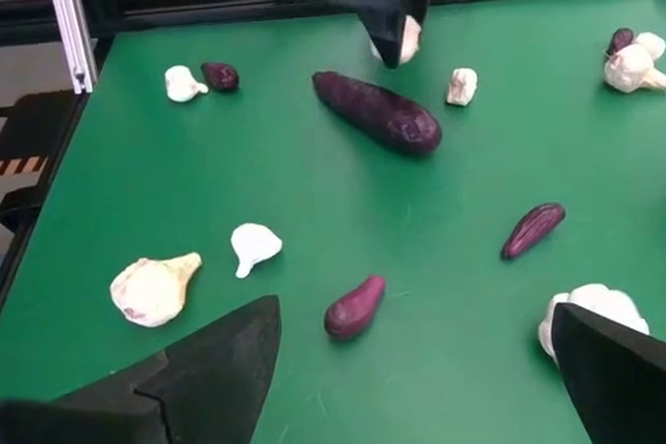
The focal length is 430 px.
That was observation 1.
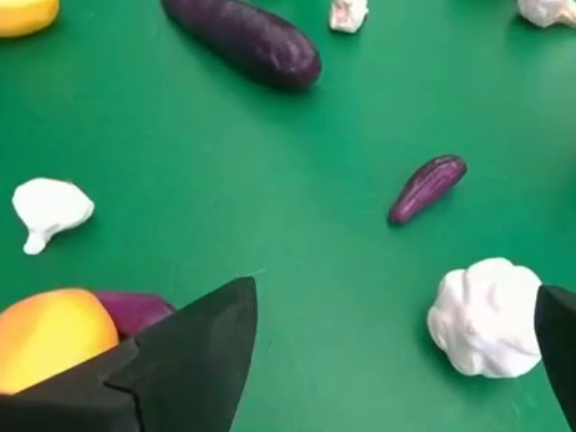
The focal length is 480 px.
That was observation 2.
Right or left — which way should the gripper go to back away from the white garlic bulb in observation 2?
left
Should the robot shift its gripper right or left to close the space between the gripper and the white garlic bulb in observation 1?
right
